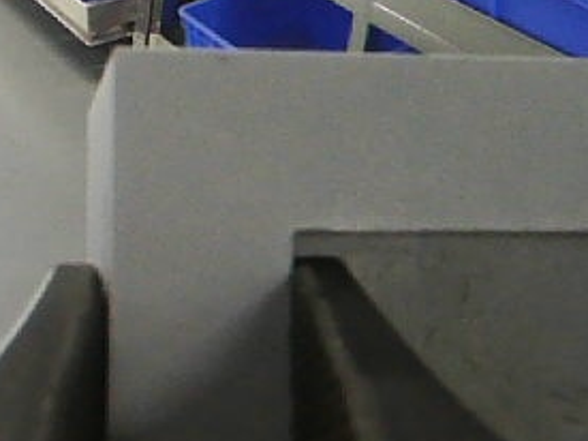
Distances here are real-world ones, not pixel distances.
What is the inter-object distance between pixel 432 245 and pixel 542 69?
1.06 inches

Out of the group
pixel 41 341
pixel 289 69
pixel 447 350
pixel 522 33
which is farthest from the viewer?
pixel 522 33

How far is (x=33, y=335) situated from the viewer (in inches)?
4.01

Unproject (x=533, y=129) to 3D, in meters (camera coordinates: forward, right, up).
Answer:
(0.126, 0.028, 0.011)

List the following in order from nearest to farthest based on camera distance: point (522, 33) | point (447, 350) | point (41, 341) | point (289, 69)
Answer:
point (41, 341), point (289, 69), point (447, 350), point (522, 33)

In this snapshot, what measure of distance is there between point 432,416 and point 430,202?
0.04 m

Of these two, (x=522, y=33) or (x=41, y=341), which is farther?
(x=522, y=33)

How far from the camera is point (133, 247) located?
113mm

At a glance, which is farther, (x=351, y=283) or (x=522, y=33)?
(x=522, y=33)

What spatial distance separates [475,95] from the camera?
124mm

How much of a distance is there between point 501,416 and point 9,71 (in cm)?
238.8

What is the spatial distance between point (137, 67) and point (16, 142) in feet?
6.96

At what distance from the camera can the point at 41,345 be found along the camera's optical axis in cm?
9.8

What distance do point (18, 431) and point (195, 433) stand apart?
34 mm

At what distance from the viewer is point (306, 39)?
2283 mm

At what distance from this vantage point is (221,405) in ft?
0.38

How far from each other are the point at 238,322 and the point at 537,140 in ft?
0.14

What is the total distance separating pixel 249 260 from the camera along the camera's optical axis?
0.12 meters

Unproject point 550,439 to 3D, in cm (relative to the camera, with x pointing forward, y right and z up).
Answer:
(15.1, 3.4, -2.9)

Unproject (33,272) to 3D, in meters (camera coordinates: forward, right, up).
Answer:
(1.806, -0.447, -0.091)

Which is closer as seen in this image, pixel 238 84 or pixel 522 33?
pixel 238 84

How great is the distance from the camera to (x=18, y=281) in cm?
177.6

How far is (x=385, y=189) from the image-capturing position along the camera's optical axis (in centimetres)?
12.0
